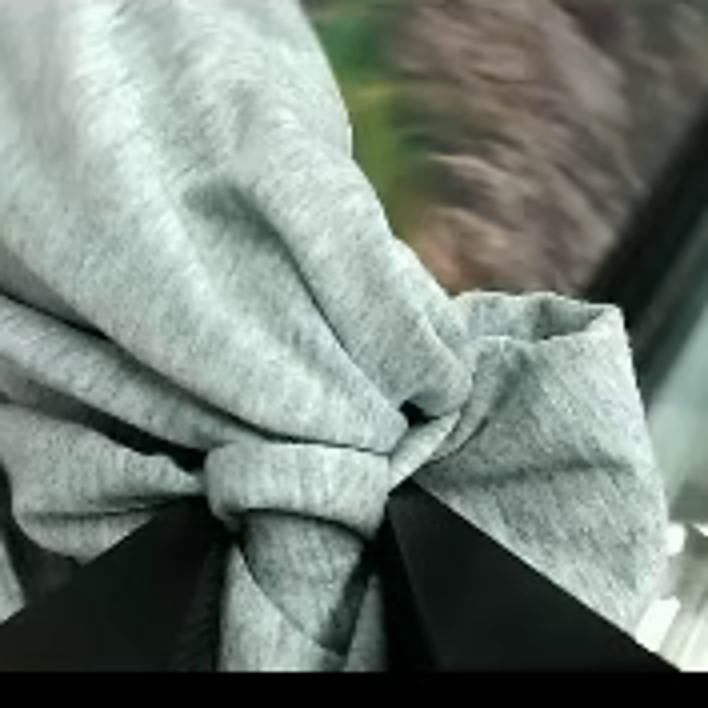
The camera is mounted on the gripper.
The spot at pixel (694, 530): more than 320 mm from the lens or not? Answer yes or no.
Yes
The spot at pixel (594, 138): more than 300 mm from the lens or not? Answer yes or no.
Yes
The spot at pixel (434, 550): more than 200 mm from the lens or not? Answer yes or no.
No
